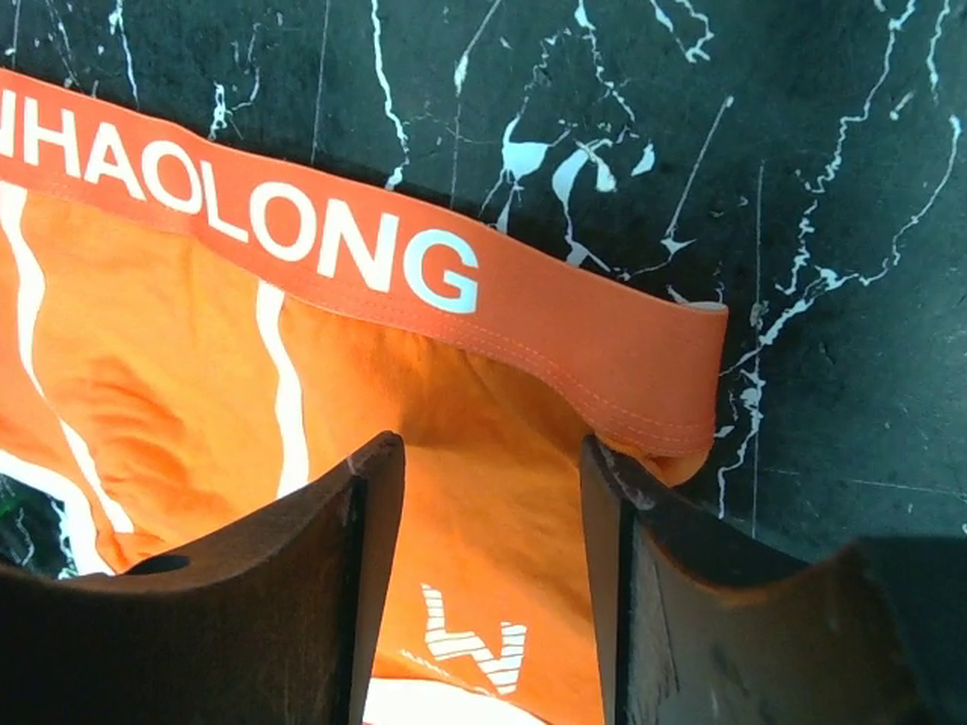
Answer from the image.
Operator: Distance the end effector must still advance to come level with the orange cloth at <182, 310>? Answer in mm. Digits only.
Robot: 51
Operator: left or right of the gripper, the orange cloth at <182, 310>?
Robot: left
